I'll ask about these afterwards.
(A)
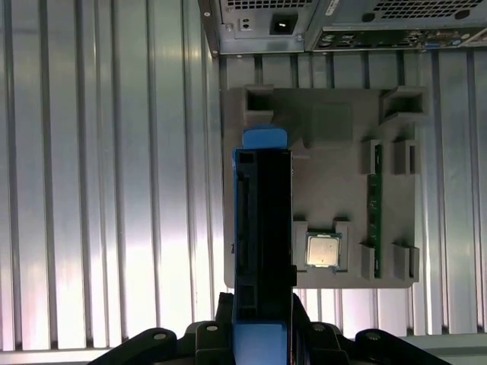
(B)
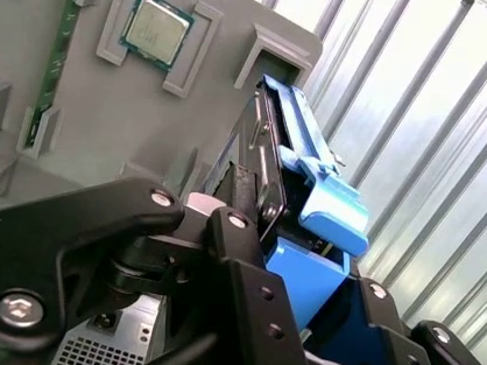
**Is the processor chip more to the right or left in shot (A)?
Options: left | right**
right

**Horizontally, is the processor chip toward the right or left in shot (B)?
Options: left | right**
left

